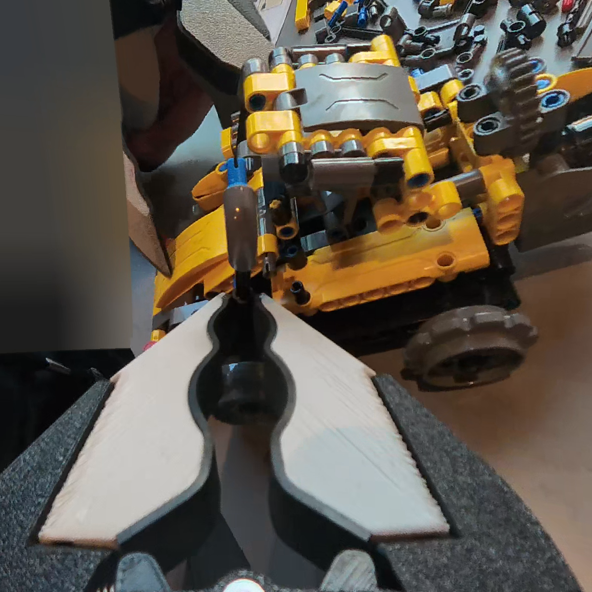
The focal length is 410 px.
1. Depth to the spot at 591,439, please. Measure in cm.
13.9
2. Depth estimate for the spot at 257,568, please. Measure in cm.
14.5
3. Range to the spot at 77,517 (cm)?
5.8
4. The spot at 505,322 from the spot at 31,543, distance (cm)?
13.0
5. Can you tell how far the spot at 31,543 is from the camera (cm)?
5.4
6. Let me know the depth of the spot at 463,292. Measure in cm.
14.6
7. Would you say the spot at 502,59 sits under 8 cm away from the camera?
No
8. Is the separation between the spot at 505,322 and the camera under 20 cm?
Yes
